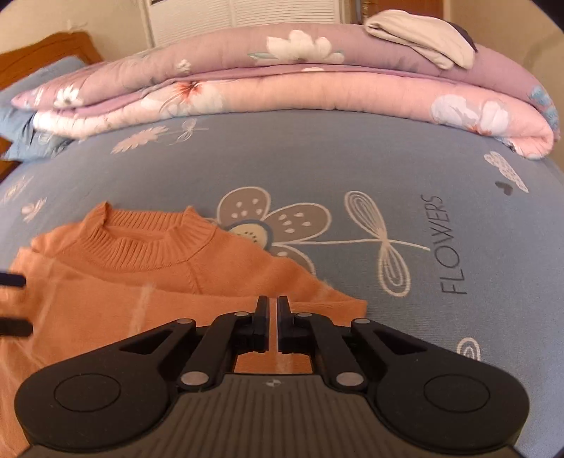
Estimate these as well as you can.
For this image, determine the depth of the surface at (x=156, y=224).
11.6 in
Distance of the surface at (x=363, y=139) from the lens?
15.5 in
What depth would a depth sensor at the camera report for the surface at (x=397, y=80)?
16.4 in
So which is further, the surface at (x=275, y=22) or the surface at (x=371, y=246)?
The surface at (x=275, y=22)
In this picture, how far from the camera is the surface at (x=482, y=281)?
7.6 in
Q: distance between the surface at (x=397, y=80) and the surface at (x=371, y=246)?
16.1 in
Could you estimate how far the surface at (x=455, y=172) is from the camera?
12.5 in
